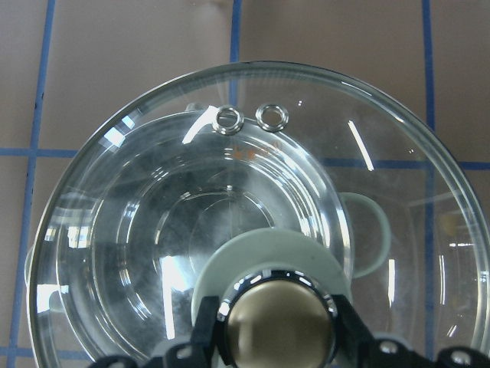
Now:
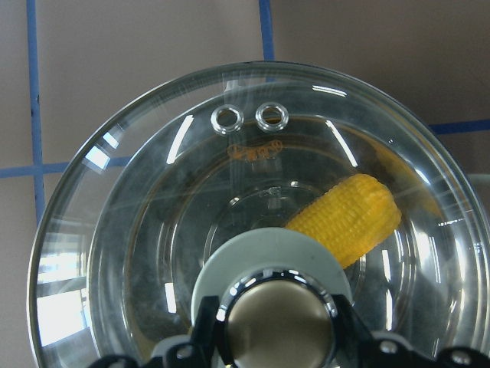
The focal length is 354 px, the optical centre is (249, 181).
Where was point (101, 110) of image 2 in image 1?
[92, 111]
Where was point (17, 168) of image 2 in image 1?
[16, 149]
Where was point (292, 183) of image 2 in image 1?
[229, 187]
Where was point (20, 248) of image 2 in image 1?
[7, 214]
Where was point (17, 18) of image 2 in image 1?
[36, 28]
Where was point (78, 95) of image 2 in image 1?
[75, 97]
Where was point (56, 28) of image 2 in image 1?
[66, 42]
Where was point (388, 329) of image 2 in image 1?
hidden
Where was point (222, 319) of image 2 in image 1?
moved
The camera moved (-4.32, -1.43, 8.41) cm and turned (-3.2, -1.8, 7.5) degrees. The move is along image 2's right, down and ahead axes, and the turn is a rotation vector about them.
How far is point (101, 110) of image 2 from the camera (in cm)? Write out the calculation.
In image 1: (92, 111)
Lens distortion: small
Corrected for the turn = (92, 111) rotated by (3.2, 1.8, -7.5) degrees = (94, 112)
Disparity in x = 94 - 101 = -7 px, too small to triangulate
Depth ~ 35.9 cm
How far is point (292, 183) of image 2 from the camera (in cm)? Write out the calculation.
In image 1: (229, 187)
Lens distortion: small
Corrected for the turn = (229, 187) rotated by (3.2, 1.8, -7.5) degrees = (240, 169)
Disparity in x = 240 - 292 = -52 px
Pixels from centre = 240 - 249 = -9 px
Depth = (focal length * move right - pixels from centre * move ahead) / disparity = (354 * (-4.32) - (-9) * 8.41) / (-52) = (-1529.28 - (-75.69)) / (-52) = -1453.59 / (-52) = 28.0 cm
